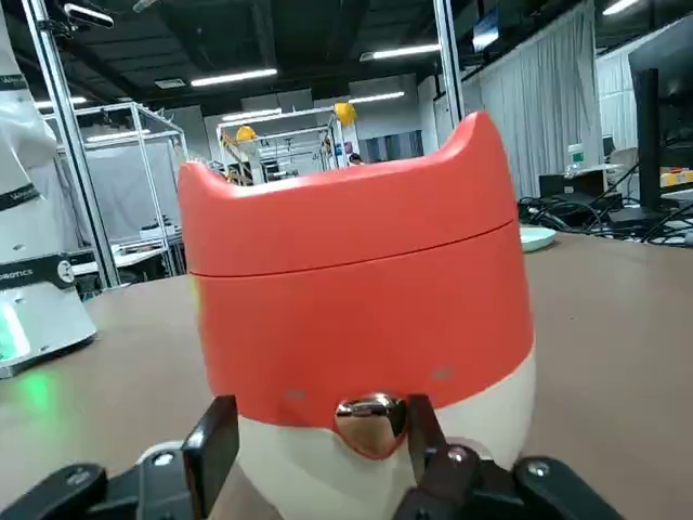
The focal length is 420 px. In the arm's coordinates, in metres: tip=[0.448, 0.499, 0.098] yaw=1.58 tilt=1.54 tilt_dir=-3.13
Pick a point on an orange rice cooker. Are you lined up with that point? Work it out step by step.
Orange rice cooker: pixel (369, 336)
Going straight down, the gripper lands at: (324, 408)
Error right in the picture ≈ 0.020 m
Error up in the picture ≈ 0.001 m
Picture right, in the arm's axes = (cos(yaw), sin(yaw)) = (cos(1.58), sin(1.58)) = (-0.009, 1.000)
Picture up, in the arm's axes = (-sin(yaw), cos(yaw)) = (-1.000, -0.009)
Move = error right × picture right + error up × picture up = 0.020 × (-0.009, 1.000) + 0.001 × (-1.000, -0.009) = (-0.001, 0.020) m
Target = tip + move = (0.448, 0.499) + (-0.001, 0.020) = (0.447, 0.519) m
Length of the move = √((-0.001)² + 0.020²) = 0.02002 m
Lined up (within 0.02 m)? 0.02002 ≥ 0.02, so no
